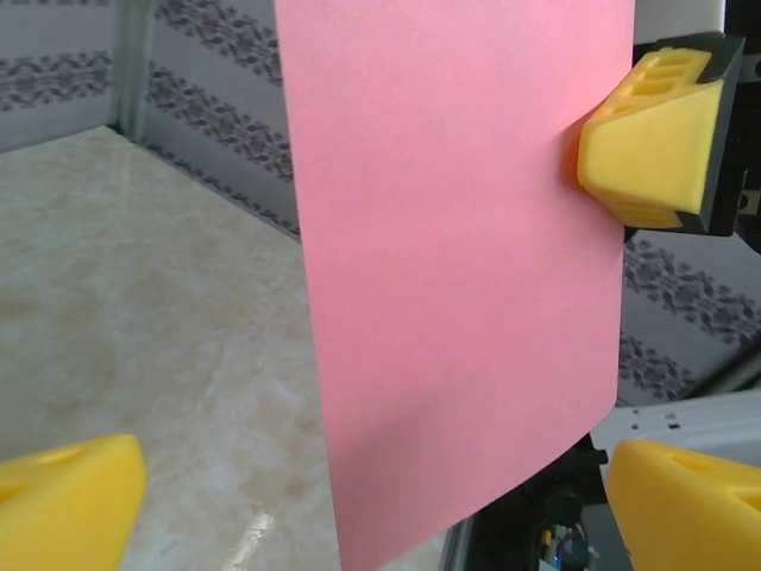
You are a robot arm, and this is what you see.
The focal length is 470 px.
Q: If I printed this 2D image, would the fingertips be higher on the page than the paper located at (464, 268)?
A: no
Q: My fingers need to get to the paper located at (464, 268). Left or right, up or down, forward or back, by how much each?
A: right by 2.1 centimetres / up by 2.6 centimetres / forward by 3.6 centimetres
